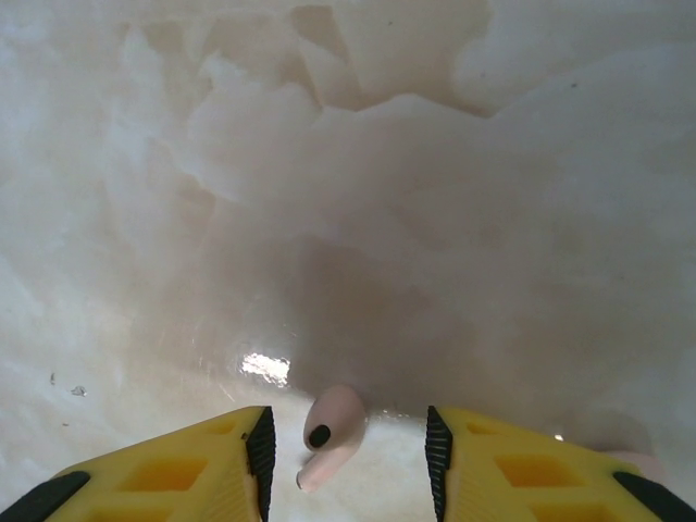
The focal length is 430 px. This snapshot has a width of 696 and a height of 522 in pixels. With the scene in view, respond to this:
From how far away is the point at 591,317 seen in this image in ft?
0.285

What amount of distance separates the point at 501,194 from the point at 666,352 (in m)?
0.046

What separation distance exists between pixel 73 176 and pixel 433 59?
0.311 ft

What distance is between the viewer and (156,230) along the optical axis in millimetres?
108

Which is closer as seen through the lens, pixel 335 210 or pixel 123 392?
pixel 335 210

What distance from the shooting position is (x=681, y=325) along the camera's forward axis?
8.3 cm

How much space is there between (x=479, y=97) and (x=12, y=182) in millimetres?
123

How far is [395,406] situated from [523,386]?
0.096 ft

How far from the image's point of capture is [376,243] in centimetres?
9.5

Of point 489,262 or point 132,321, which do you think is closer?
point 489,262

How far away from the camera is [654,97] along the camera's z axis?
7.7cm

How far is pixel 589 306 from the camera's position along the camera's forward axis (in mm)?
87

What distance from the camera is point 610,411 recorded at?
0.090 m

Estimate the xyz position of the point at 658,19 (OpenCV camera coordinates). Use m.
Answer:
(0.054, -0.043, 0.074)

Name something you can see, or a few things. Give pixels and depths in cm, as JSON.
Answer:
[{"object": "pale pink stemmed plastic earbud", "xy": [330, 433], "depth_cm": 9.0}]

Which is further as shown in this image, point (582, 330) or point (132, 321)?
point (132, 321)

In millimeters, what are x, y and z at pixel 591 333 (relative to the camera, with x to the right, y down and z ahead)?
(50, 14, 88)

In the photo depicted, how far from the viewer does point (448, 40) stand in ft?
0.273
